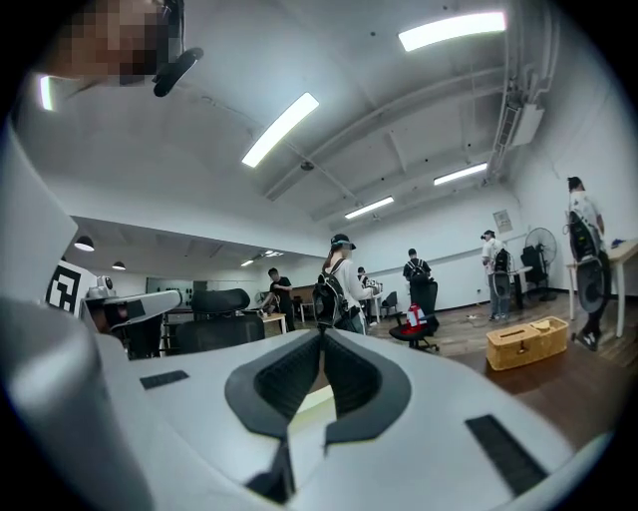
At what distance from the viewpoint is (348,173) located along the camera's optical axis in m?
3.035

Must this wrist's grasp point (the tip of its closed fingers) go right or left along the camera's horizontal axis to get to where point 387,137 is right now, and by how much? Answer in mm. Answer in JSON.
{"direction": "right", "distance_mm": 1153}

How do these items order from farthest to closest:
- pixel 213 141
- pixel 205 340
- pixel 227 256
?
pixel 227 256
pixel 213 141
pixel 205 340

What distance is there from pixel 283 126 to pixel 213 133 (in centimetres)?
157.8

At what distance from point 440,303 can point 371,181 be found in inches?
144.93

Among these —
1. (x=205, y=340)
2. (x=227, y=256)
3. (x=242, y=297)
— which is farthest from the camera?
(x=227, y=256)

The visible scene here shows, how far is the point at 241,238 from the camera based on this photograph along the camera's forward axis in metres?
2.726

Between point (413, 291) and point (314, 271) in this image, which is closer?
point (413, 291)

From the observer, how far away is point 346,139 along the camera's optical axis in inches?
85.90

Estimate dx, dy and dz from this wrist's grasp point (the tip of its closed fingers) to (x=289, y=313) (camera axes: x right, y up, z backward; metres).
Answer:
(-0.681, -1.126, -2.854)

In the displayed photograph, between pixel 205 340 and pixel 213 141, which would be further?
pixel 213 141

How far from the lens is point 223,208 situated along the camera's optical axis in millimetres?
2517

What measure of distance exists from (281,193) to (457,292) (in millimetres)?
5068

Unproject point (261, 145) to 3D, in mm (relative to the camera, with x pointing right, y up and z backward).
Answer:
(-727, 1322, -1479)

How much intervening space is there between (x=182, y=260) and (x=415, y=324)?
715.1cm

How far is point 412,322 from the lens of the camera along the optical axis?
165.3 centimetres

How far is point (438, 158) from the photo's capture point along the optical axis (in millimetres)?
2464

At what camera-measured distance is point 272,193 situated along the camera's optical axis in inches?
131.43

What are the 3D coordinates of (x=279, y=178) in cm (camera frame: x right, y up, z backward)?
(-95.8, 173.5, -304.6)

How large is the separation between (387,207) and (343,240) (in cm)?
334.1

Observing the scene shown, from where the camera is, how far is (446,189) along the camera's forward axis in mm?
3137

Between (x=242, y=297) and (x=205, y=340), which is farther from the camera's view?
(x=242, y=297)

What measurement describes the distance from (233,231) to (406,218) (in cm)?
445.6

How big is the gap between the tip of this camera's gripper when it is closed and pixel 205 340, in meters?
0.888

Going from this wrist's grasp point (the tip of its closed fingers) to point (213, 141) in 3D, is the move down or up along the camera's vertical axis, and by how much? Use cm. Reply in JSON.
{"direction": "up", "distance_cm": 204.0}

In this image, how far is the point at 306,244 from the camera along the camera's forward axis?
417.9cm

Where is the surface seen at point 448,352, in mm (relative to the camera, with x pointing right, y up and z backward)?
(1681, -1293, -1472)
